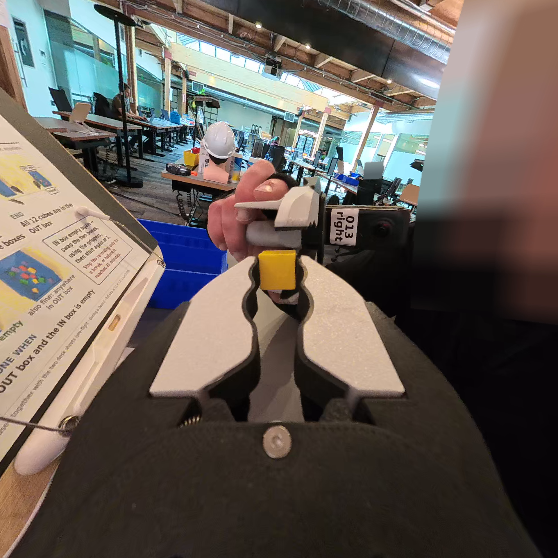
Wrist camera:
Depth order question: does the spot at <43, 527> come after the spot at <246, 4> going away from the camera?
1: No 2: Yes
1
Compare the spot at <90, 266> with the spot at <6, 86>: which one is closer to the camera?
1: the spot at <90, 266> 2: the spot at <6, 86>
1
Please verify whether the lens is less than 20 ft from the spot at <359, 193>.
1: No 2: Yes
2
Depth of the spot at <293, 400> from the viewer?
1: 0.8 ft 2: 1.2 ft
2
What's the camera's distance to the spot at <236, 172>?
1: 8.9 ft 2: 13.2 ft 3: 19.7 ft 4: 6.0 ft
4
Distance of the spot at <246, 4> relative to the spot at <359, 193>?
1: 9.5 ft 2: 4.4 ft 3: 6.5 ft
1
